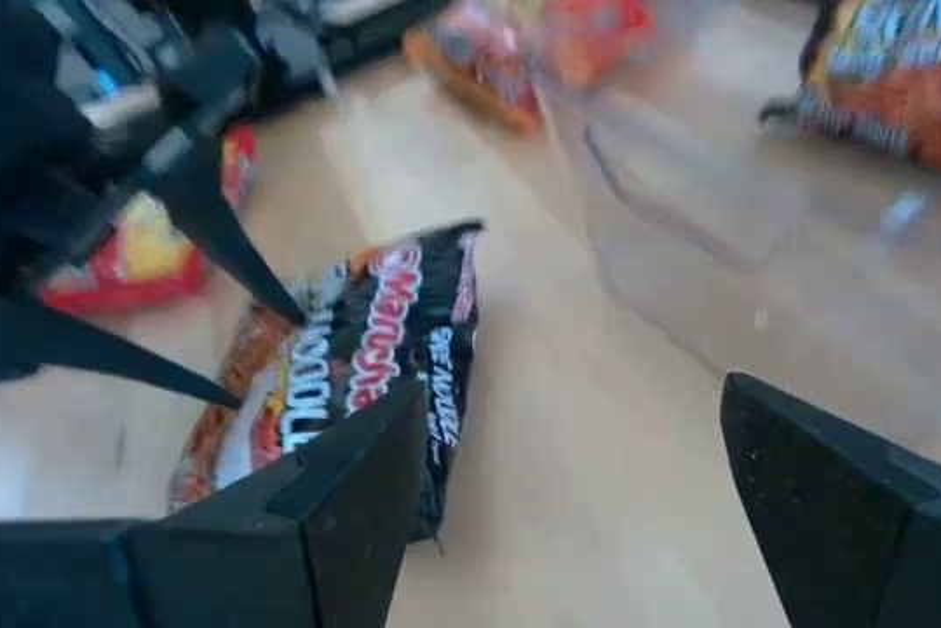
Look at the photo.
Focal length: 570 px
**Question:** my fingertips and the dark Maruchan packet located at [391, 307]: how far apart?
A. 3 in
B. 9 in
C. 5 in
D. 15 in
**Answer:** C

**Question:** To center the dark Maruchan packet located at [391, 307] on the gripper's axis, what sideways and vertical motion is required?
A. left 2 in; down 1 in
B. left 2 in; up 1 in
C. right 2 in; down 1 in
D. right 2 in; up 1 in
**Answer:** A

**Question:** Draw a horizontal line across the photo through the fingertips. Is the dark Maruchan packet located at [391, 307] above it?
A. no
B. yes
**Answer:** B

